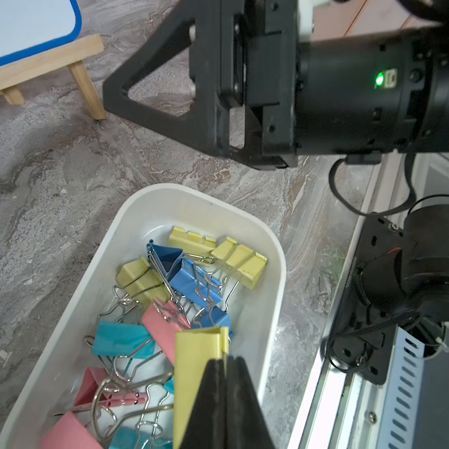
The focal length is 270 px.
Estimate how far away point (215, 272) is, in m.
0.297
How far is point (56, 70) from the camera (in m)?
0.351
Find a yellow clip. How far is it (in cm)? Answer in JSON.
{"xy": [196, 244], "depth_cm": 28.3}
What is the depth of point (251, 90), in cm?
11.4
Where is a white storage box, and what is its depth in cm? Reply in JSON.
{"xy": [164, 206], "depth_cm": 27.8}
